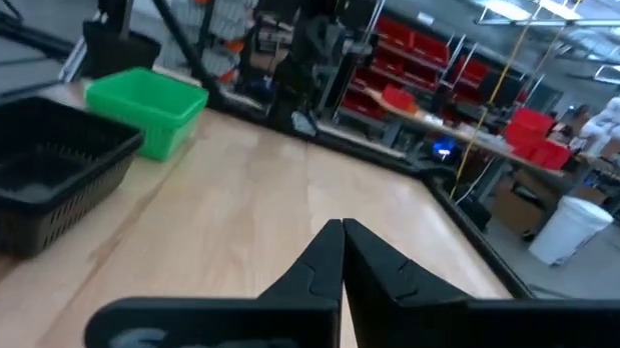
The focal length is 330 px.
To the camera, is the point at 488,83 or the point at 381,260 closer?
the point at 381,260

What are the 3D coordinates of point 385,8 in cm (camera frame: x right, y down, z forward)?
(87.2, -192.7, 377.1)

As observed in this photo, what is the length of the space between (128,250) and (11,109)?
186 millimetres

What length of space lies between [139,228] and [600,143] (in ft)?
11.423

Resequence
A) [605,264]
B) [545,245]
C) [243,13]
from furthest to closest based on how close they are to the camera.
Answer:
[605,264] → [545,245] → [243,13]

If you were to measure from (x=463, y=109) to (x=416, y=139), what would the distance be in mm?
573

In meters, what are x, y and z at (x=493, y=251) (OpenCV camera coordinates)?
(0.288, 0.122, 0.507)

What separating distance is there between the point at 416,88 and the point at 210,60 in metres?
1.914

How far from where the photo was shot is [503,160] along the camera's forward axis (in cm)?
283.5

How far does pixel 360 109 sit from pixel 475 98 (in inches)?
50.93

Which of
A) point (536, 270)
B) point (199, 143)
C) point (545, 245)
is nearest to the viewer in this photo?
point (199, 143)

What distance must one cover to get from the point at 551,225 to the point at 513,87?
143.6 cm

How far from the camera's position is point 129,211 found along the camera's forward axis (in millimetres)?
317

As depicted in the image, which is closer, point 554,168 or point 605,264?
point 554,168

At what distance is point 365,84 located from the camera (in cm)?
358.7

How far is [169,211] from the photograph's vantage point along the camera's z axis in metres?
0.339

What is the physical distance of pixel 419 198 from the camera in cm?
65.5

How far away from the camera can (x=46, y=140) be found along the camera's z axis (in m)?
0.331

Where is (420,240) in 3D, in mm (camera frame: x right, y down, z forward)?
(167, 101, 491)

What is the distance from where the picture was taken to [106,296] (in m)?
0.232

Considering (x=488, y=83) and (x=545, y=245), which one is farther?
(x=488, y=83)

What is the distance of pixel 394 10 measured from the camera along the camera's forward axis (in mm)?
3801

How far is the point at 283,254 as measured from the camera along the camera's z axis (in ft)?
1.137
